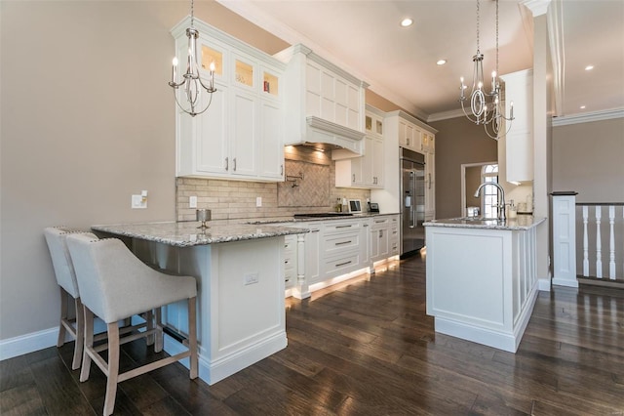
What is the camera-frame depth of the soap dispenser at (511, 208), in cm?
428.5
